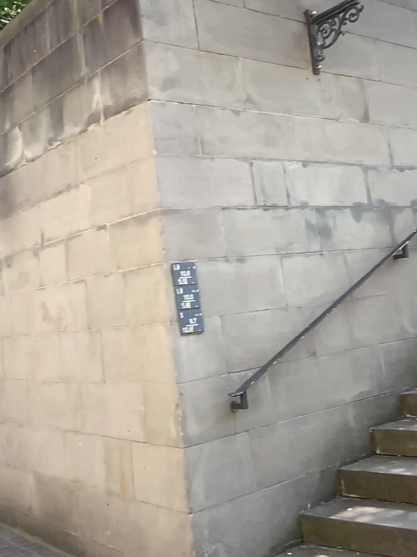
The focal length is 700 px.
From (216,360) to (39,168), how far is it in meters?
1.82

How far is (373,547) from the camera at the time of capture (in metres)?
3.32

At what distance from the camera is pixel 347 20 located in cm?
458

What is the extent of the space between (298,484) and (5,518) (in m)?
2.34

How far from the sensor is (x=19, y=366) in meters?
4.77

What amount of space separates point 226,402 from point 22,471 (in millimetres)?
1932

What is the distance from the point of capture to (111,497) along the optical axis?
384 centimetres

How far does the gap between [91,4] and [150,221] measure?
136 centimetres

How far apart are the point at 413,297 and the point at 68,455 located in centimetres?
241

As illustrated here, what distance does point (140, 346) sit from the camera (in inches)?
141

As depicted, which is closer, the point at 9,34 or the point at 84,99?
the point at 84,99

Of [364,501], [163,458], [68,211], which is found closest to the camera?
[163,458]

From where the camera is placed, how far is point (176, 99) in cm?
361

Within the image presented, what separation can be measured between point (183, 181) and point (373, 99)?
5.96ft

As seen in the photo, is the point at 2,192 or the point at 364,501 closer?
the point at 364,501

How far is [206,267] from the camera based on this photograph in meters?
3.57

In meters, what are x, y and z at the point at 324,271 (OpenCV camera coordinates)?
(0.69, -0.04, 4.14)

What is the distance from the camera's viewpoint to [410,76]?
493 cm

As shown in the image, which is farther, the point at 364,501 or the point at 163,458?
the point at 364,501

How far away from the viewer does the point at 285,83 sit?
163 inches

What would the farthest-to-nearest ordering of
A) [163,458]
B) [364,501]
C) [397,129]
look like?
[397,129] > [364,501] > [163,458]

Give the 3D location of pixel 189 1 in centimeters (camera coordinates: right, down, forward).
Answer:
(-10, -150, 375)

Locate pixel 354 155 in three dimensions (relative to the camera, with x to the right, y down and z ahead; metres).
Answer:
(0.94, -0.79, 4.47)
